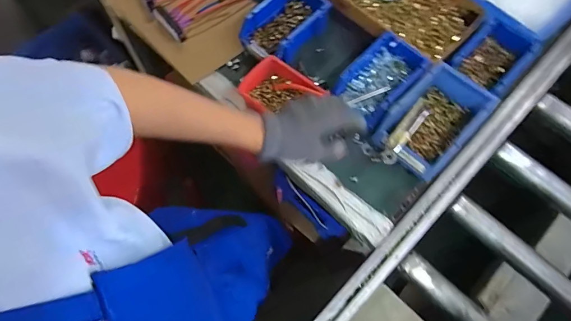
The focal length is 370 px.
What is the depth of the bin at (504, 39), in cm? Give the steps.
Opposite edges: (467, 40), (520, 76)
Real size ≈ 11.9 cm
Size in pixels = √((520 − 467)² + (76 − 40)²) = 64 px
Distance = focal length × real size / size in pixels = 370 × 11.9 / 64 = 68.8 cm
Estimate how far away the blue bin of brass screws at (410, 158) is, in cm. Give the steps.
Opposite edges: (470, 80), (401, 165)
Real size ≈ 18.9 cm
Size in pixels = √((470 − 401)² + (165 − 80)²) = 109 px
Distance = focal length × real size / size in pixels = 370 × 18.9 / 109 = 64.2 cm
